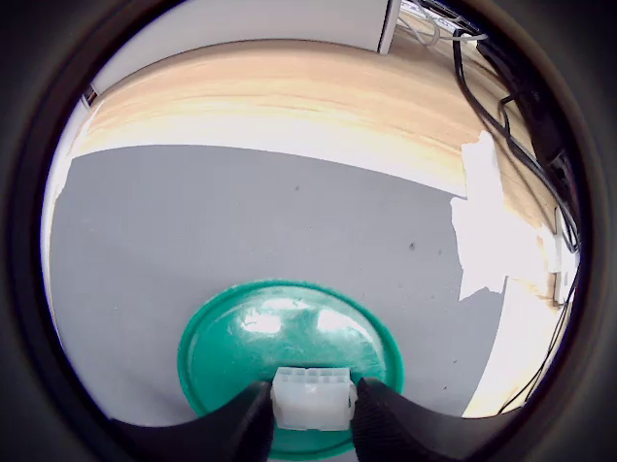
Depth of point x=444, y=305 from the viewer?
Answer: about 93 mm
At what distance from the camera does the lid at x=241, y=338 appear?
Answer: about 87 mm
